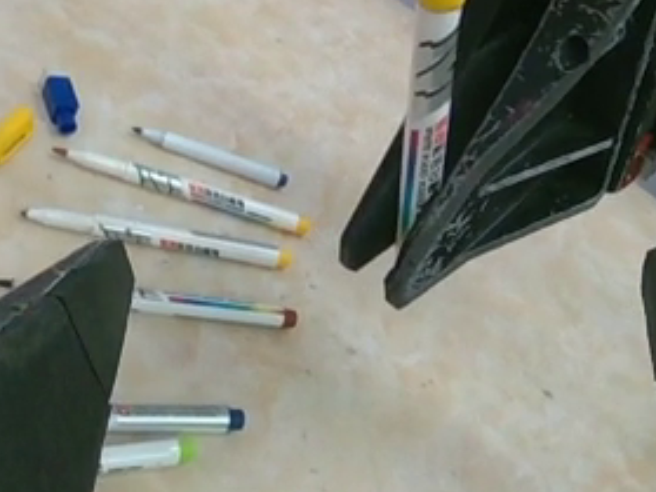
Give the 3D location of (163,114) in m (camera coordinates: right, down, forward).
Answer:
(-0.092, -0.074, 0.516)

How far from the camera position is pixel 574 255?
0.606 meters

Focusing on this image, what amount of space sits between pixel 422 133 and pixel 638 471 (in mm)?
338

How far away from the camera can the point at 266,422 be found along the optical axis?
16.03 inches

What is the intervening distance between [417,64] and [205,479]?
0.225m

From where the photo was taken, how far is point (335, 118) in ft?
1.935

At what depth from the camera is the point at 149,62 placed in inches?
21.31

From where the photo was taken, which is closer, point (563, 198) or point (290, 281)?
point (563, 198)

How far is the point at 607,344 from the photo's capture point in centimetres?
55.6

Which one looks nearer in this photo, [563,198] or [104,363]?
[104,363]

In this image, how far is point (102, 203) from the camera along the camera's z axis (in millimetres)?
450

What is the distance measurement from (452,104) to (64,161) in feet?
0.890

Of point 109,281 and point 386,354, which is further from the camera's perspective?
point 386,354

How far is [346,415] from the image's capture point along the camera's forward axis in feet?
1.406

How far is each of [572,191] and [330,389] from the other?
0.647 ft

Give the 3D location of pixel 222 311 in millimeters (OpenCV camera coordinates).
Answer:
(-47, 29, 426)

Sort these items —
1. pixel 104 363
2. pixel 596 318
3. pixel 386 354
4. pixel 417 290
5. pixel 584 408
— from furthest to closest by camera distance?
pixel 596 318, pixel 584 408, pixel 386 354, pixel 417 290, pixel 104 363

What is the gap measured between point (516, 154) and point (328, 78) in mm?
383

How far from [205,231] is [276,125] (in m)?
0.113

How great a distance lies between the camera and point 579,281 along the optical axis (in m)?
0.588

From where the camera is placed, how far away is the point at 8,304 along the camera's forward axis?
117mm

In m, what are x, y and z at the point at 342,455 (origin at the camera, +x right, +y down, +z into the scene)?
(0.007, 0.090, 0.413)

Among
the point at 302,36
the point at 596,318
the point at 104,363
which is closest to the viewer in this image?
the point at 104,363
